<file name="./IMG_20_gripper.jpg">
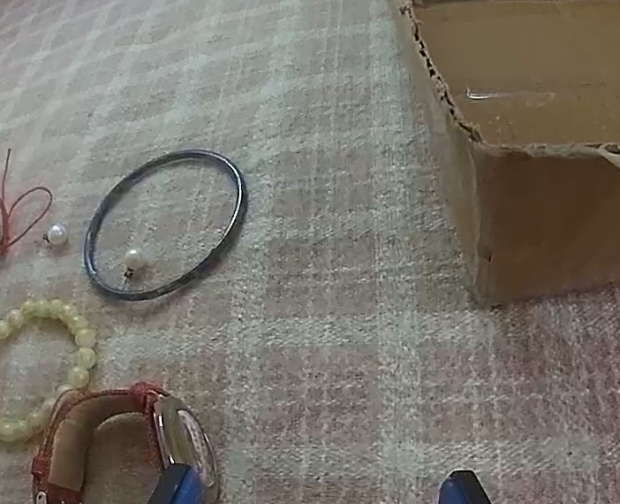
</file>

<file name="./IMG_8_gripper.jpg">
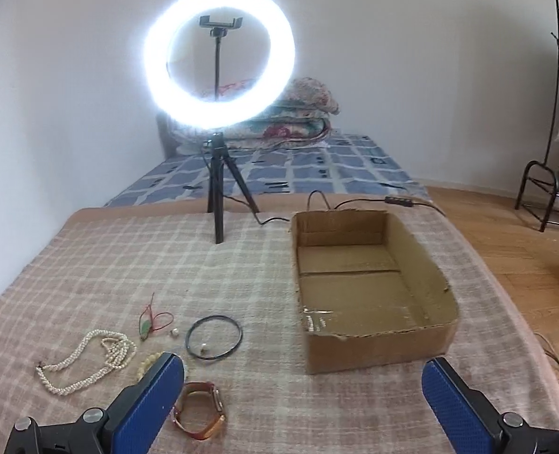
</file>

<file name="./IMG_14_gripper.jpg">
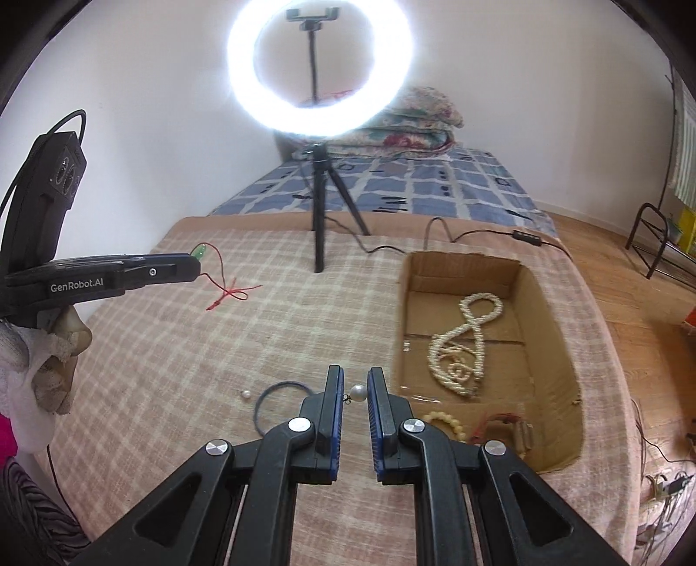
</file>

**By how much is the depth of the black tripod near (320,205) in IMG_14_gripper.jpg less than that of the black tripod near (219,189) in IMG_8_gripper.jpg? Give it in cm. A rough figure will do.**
14 cm

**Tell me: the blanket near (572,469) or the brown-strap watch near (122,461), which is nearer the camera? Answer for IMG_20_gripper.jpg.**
the blanket

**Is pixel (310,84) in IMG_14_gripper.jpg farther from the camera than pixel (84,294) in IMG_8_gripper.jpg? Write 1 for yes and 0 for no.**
1

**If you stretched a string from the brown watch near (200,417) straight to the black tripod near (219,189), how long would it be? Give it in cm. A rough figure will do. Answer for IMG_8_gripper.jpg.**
about 40 cm

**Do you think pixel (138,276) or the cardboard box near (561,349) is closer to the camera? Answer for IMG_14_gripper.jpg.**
pixel (138,276)

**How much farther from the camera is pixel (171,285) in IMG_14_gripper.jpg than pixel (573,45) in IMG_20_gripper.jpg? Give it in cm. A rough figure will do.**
22 cm

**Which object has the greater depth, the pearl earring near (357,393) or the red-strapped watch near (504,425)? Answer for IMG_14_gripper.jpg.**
the red-strapped watch

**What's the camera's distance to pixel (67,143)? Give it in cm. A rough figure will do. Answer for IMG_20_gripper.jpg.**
about 26 cm

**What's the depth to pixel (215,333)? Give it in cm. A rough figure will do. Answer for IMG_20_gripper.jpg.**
about 17 cm

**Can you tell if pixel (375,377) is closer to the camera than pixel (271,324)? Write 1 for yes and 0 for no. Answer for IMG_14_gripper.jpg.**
1

